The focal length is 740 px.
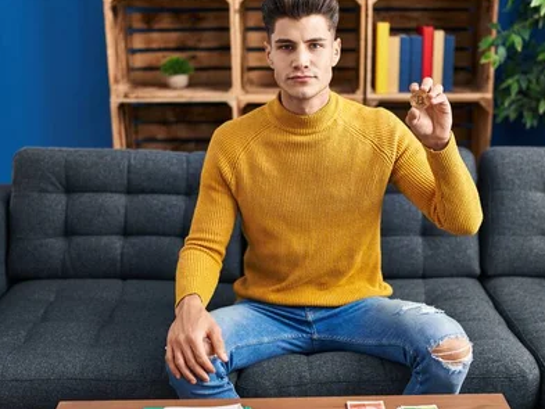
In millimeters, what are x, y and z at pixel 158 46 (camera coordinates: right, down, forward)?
(-514, -716, 3401)

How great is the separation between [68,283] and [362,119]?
97 centimetres

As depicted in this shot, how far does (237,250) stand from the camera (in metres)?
2.12

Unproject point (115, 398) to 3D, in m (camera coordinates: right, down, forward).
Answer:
(-0.34, 0.43, 1.65)

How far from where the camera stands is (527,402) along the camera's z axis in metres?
1.62

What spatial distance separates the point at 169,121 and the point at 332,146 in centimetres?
193

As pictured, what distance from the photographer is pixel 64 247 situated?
215 centimetres

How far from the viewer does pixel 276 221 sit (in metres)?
1.71

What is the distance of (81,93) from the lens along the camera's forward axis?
139 inches

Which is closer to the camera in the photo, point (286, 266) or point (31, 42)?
point (286, 266)

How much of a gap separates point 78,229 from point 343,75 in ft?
5.51

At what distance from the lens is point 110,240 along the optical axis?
215 cm

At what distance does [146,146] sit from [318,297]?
2.06m

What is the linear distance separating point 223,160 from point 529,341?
2.74 ft

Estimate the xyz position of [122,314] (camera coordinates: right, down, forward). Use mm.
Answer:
(-381, 279, 1914)

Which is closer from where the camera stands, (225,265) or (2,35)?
(225,265)

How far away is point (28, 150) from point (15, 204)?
6.6 inches

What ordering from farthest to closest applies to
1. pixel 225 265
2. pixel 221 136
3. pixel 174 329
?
pixel 225 265, pixel 221 136, pixel 174 329

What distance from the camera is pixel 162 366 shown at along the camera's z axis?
166 centimetres

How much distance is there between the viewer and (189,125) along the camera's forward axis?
3.53m

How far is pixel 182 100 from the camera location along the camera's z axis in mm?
3101

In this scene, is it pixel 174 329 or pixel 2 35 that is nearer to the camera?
pixel 174 329

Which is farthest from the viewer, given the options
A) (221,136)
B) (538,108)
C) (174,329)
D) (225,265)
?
(538,108)
